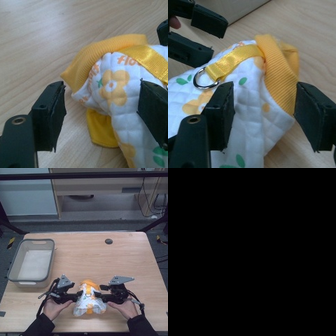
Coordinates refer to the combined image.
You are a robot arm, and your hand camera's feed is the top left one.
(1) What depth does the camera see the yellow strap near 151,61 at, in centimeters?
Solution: 11.5 centimeters.
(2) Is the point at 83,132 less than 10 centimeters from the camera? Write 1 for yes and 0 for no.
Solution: 0
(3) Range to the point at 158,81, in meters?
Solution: 0.101 meters.
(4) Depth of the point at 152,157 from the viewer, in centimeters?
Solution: 8.6 centimeters.
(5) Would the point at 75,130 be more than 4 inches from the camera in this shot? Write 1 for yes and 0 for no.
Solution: 1
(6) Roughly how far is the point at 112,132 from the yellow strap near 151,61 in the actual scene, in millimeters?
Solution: 85 millimeters.
